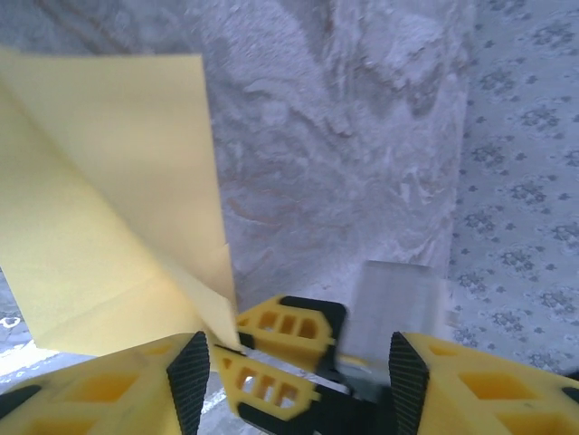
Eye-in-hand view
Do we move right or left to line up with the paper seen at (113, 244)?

left

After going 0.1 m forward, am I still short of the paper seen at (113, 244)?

no

